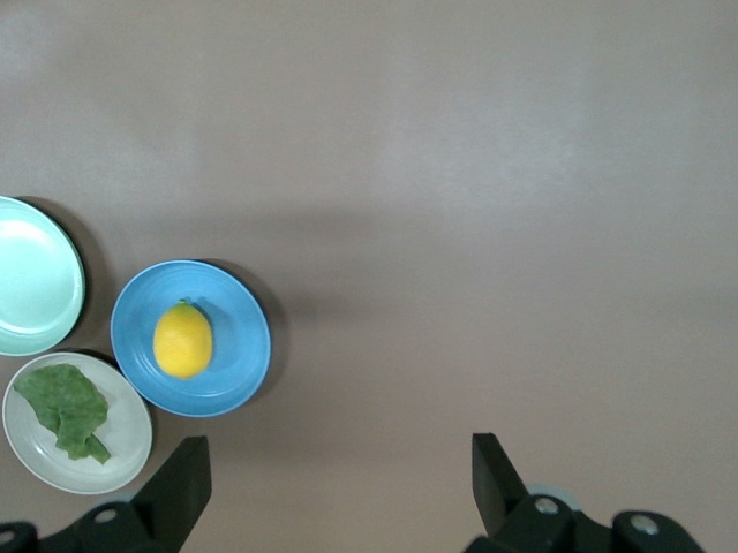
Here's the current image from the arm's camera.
How wide is the blue plate @ x=232, y=379 from the gripper's point of view, in inches? No need to be exact. Format: JSON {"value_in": 8}
How long is the lemon, in inches? No need to be exact. Format: JSON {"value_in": 3}
Please tell me whether the leaf @ x=70, y=408 or the lemon is farther from the camera. Format: JSON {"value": "leaf"}
Tell me how wide the pale plate @ x=123, y=432 is. Answer in inches. No need to be exact. Format: JSON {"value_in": 8}
how far away is the blue plate @ x=232, y=379 from the leaf @ x=70, y=408
Answer in inches. No need to be exact. Format: JSON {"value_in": 9}
